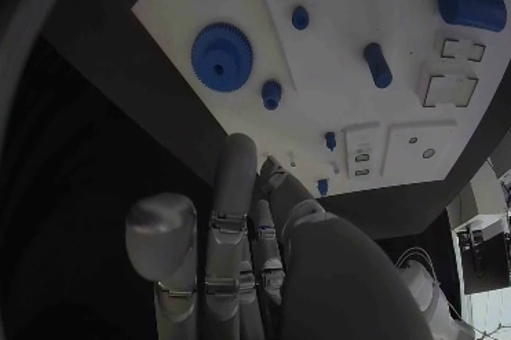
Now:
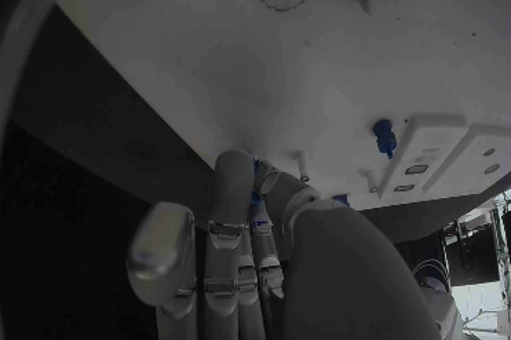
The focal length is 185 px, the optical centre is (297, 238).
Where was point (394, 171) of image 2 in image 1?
[348, 160]
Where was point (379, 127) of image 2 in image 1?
[328, 136]
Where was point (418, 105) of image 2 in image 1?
[344, 121]
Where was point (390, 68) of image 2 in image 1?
[321, 109]
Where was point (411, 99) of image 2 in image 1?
[338, 120]
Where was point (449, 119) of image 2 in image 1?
[367, 124]
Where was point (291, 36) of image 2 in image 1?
[278, 106]
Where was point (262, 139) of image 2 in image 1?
[272, 145]
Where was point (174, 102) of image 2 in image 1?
[233, 128]
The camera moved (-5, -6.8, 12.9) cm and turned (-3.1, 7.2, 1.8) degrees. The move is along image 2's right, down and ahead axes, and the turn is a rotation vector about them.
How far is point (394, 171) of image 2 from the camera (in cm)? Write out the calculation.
Same point in image 1: (348, 160)
Lens distortion: too large to triangulate
Depth by eye ≈ 15.8 cm
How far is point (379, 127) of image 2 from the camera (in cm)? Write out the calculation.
Same point in image 1: (328, 136)
Lens distortion: too large to triangulate
Depth by eye ≈ 11.2 cm
